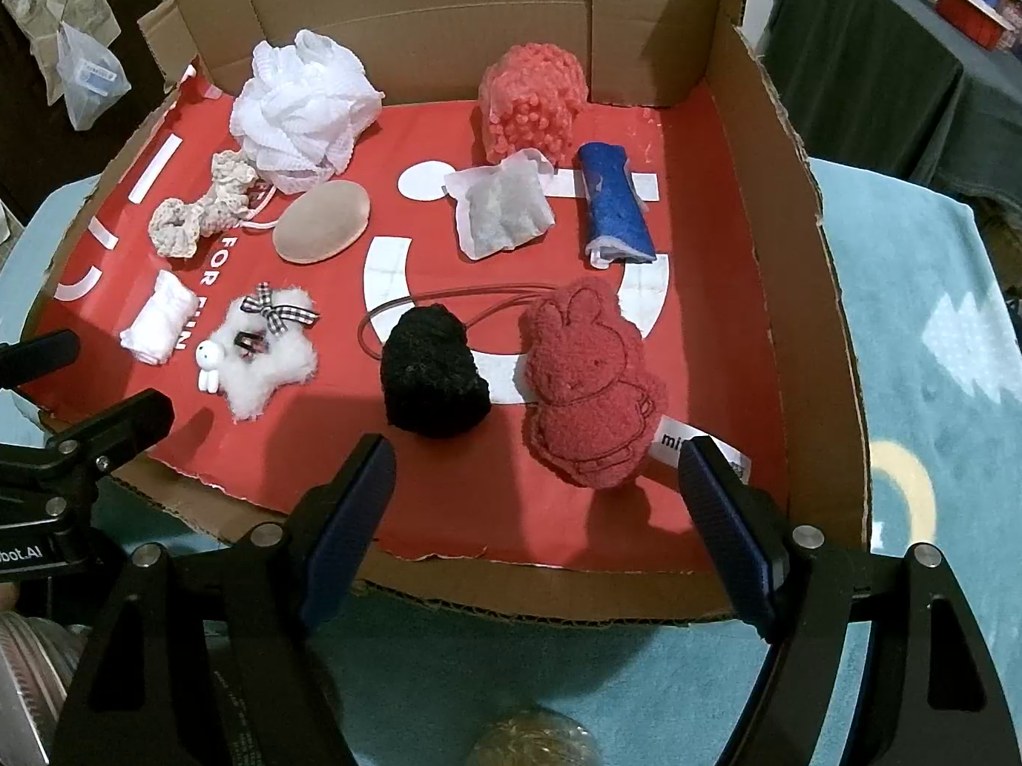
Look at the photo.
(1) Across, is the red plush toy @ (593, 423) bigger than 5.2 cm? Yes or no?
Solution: no
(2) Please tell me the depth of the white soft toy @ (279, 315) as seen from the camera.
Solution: around 17.2 cm
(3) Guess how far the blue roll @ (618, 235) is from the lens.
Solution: around 18.4 cm
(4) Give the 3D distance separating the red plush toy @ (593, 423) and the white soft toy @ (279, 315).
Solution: around 13.5 cm
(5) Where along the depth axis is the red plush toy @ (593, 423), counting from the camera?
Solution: around 13.1 cm
